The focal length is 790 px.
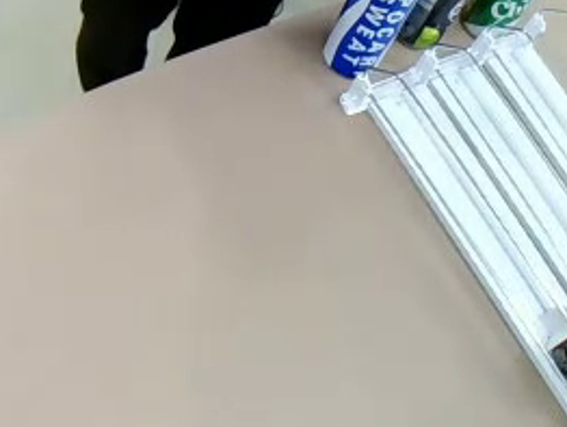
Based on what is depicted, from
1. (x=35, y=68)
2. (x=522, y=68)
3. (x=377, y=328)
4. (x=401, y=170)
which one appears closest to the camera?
(x=377, y=328)

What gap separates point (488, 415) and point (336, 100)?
0.296m

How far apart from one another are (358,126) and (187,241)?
0.186 meters

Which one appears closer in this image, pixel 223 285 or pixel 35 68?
pixel 223 285

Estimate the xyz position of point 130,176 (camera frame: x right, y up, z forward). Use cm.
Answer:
(-11.9, 3.0, 60.4)

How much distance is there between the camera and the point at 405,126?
0.676 metres

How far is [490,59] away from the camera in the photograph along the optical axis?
2.433 feet

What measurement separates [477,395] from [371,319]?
10.5 cm

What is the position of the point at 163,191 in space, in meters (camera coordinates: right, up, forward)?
(-0.094, 0.018, 0.606)

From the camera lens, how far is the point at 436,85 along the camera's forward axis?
0.710m

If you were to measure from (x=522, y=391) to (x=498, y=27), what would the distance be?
359mm

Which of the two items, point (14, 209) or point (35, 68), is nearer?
point (14, 209)

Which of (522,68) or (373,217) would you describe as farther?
(522,68)

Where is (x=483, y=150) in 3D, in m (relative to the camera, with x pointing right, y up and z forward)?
(0.179, 0.059, 0.692)

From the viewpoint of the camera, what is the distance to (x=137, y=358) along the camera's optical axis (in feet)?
1.792

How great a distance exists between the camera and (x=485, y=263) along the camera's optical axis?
64.0 centimetres

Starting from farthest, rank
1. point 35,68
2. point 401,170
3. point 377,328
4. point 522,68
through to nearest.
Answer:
point 35,68
point 522,68
point 401,170
point 377,328

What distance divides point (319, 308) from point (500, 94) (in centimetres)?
29.4

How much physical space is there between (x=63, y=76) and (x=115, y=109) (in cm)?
110.6

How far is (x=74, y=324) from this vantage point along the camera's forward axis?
0.547m

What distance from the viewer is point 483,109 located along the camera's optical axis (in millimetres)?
713

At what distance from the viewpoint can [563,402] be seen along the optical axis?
1.994 ft

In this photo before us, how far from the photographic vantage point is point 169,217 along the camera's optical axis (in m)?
0.597
